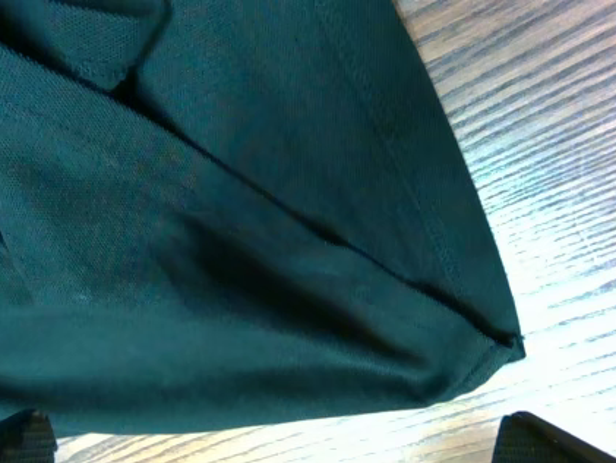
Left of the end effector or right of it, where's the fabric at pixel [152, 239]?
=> left
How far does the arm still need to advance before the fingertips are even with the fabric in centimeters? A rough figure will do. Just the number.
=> 9
